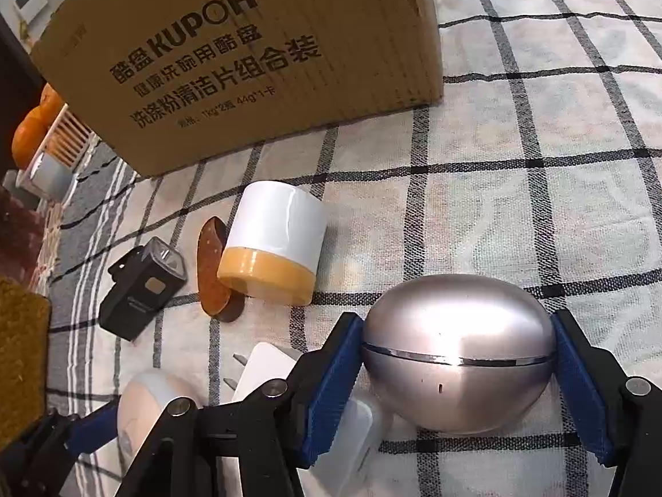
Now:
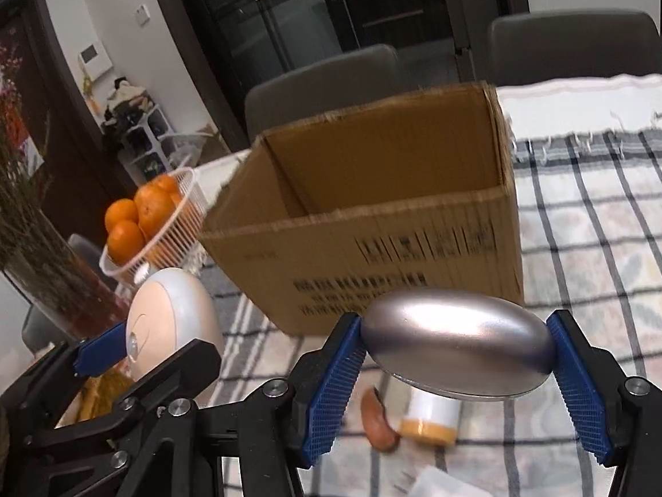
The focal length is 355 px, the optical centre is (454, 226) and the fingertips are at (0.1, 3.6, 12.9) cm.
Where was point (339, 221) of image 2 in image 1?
out of view
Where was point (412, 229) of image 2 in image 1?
out of view
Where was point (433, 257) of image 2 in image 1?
out of view
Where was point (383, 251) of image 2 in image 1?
out of view
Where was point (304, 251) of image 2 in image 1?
[107, 3]
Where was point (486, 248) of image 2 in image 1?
out of view
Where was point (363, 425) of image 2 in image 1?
[198, 281]
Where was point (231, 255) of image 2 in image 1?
[52, 57]
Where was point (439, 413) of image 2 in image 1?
[279, 238]
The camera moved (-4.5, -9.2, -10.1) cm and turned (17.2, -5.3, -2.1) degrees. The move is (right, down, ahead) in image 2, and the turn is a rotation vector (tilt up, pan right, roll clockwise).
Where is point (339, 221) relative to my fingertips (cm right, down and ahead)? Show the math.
In image 1: out of view, so can't triangulate
Depth by eye ≈ 18.9 cm
Right of the camera ≈ -6.3 cm
Down from the camera ≈ -0.3 cm
Offset = (right, down, depth) - fingertips = (-6.3, -0.3, 18.9) - (0.1, 3.6, 12.9) = (-6.4, -3.9, 6.0) cm
Would closing now pinch that exact spot? no
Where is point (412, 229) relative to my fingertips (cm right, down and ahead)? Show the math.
In image 1: out of view, so can't triangulate
Depth by eye ≈ 19.1 cm
Right of the camera = (x - centre x) · depth / focal length = (412 - 454) · 19.1 / 355 = -2.3 cm
Down from the camera = (y - centre y) · depth / focal length = (229 - 226) · 19.1 / 355 = 0.2 cm
Offset = (right, down, depth) - fingertips = (-2.3, 0.2, 19.1) - (0.1, 3.6, 12.9) = (-2.4, -3.4, 6.2) cm
Would closing now pinch that exact spot? no
